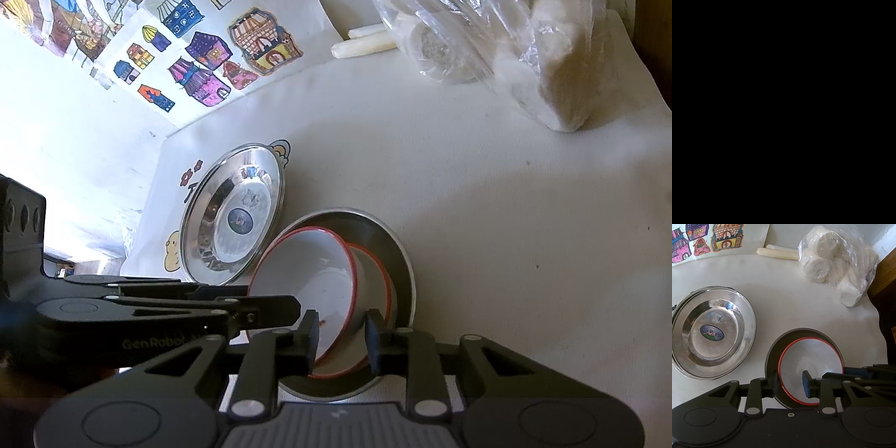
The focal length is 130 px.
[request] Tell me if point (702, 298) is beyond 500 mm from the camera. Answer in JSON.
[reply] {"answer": false}
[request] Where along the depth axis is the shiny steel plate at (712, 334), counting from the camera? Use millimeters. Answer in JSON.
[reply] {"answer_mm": 203}
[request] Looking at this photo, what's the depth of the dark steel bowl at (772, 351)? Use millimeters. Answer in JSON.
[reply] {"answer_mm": 172}
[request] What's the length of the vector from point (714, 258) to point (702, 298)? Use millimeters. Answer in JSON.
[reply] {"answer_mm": 158}
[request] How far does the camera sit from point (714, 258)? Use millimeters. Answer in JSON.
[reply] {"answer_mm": 267}
